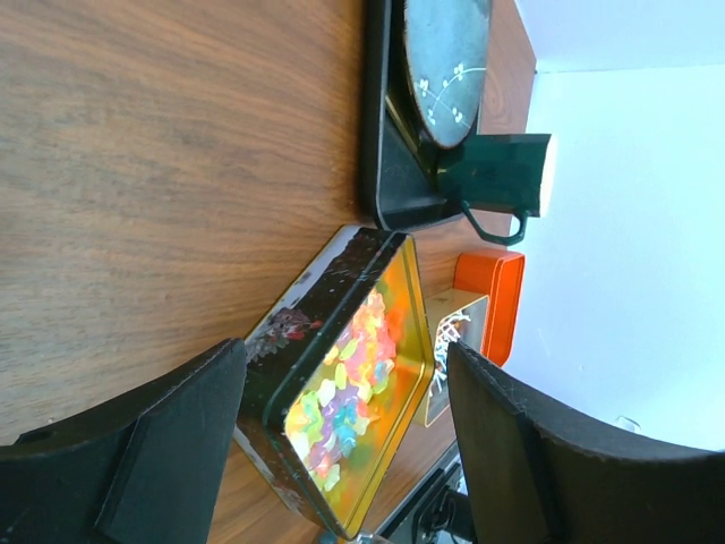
Estimate how far from the lens the spot at (295, 252) is.
29.4 cm

camera to the spot at (588, 156) distance pls
85.6 cm

What is the direct line distance between the spot at (588, 156) and the spot at (503, 278)?
32.4 cm

Along the viewing direction, how far away is the spot at (324, 52)?
28.5 cm

How far off is the spot at (527, 202) from the spot at (324, 52)?
24.4 cm

Estimate, in the real 3D scene, the distance from the spot at (595, 449) to the spot at (295, 252).
25.0 cm

Work out how far the spot at (527, 202) is from the camera's viewpoint.
42.9 cm

